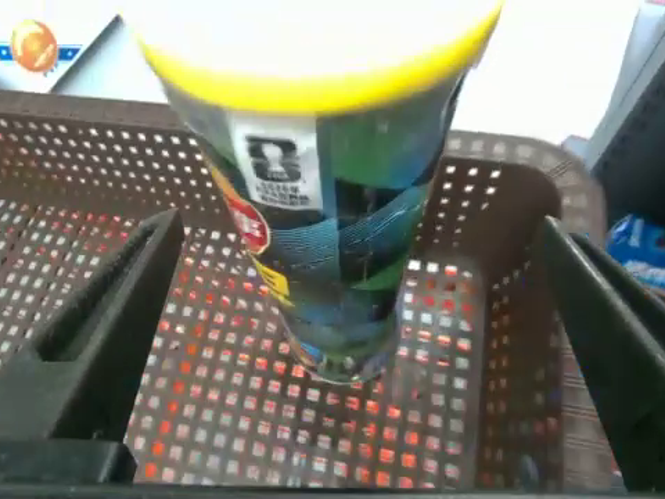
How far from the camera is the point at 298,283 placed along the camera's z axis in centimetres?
13.1

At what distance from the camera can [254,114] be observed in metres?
0.08

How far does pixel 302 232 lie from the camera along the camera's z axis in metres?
0.11

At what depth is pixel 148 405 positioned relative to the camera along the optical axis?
275 mm

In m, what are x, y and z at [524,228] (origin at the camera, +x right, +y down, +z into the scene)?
(0.105, -0.012, 0.249)

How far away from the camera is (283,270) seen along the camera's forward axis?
127 mm

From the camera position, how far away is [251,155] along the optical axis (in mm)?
86

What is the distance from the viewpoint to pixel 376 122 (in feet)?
0.26

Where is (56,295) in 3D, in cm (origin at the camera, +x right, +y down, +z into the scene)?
(-19.4, 3.3, 31.1)

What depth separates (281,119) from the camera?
76mm

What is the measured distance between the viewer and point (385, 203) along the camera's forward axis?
10.1cm

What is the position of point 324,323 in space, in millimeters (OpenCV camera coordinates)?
(-3, 26, 156)

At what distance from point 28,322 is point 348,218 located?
11.92 inches

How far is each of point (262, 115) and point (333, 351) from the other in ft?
0.41

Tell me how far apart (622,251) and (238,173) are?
1.779ft
